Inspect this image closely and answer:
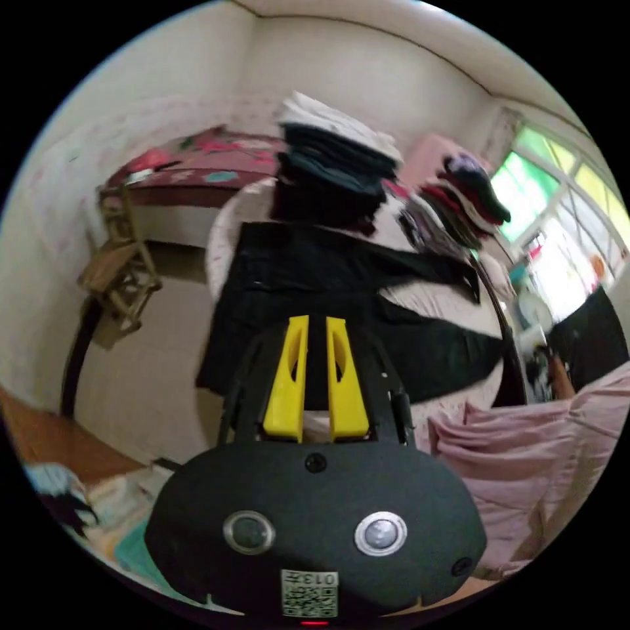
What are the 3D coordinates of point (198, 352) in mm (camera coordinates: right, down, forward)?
(-787, 215, 1079)

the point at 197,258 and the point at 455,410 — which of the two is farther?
the point at 197,258

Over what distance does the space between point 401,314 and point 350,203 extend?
395 millimetres

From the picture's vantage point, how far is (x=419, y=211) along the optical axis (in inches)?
29.59

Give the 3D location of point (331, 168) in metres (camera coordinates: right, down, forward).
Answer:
(0.045, -0.449, 0.440)

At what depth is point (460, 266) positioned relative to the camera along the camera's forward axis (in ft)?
2.080

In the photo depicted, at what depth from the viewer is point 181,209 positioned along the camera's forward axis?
90.2 centimetres

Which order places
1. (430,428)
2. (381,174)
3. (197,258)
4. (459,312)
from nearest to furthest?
(430,428)
(381,174)
(459,312)
(197,258)

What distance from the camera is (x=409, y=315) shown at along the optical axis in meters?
0.495

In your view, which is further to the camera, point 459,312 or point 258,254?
point 459,312

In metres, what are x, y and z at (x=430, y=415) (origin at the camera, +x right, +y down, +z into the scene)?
(0.282, 0.235, 0.373)

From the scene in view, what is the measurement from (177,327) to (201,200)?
87.0cm

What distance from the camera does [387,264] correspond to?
22.19 inches

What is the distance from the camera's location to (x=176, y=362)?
100.2cm

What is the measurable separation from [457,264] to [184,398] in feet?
5.347

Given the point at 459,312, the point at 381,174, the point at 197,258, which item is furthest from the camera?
the point at 197,258

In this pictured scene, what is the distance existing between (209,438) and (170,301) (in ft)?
3.380

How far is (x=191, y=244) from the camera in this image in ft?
3.931

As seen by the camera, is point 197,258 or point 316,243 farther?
point 197,258

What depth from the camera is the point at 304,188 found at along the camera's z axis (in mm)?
478

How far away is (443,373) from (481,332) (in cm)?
37.9

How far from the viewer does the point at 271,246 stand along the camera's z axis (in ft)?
1.514

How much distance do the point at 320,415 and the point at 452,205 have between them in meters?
0.911
